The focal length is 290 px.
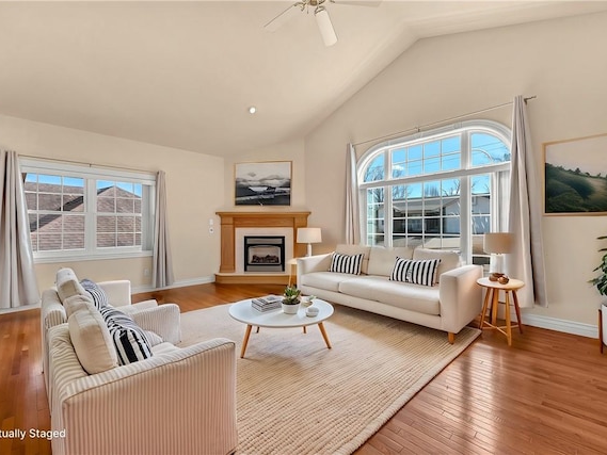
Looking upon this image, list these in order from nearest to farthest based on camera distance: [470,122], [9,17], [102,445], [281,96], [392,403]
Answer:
[102,445] → [392,403] → [9,17] → [470,122] → [281,96]

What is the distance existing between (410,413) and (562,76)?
364 centimetres

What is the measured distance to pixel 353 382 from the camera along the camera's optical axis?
7.06 feet

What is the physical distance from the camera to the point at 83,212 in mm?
4636

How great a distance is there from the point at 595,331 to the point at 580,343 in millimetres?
285

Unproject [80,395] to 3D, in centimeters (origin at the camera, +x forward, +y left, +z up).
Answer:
(104, 78, -59)

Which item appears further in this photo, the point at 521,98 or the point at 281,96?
the point at 281,96

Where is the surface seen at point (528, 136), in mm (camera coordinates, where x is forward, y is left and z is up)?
(3146, -2464, 993)

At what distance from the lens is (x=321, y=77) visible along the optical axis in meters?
4.33

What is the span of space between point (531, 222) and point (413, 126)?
78.4 inches

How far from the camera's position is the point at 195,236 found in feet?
18.8

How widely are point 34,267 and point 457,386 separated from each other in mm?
5276

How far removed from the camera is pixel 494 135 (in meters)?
3.57

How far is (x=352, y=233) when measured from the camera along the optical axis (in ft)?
16.0

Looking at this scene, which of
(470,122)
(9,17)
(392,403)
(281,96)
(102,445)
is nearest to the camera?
(102,445)

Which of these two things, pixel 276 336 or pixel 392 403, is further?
pixel 276 336

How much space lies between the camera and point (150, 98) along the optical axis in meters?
4.05

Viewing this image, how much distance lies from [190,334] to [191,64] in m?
3.19

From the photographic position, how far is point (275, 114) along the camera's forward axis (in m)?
4.93

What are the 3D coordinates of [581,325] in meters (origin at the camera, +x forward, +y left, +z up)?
(2.94, -2.86, -1.00)

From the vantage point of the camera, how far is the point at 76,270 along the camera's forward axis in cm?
449

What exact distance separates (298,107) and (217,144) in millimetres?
1741
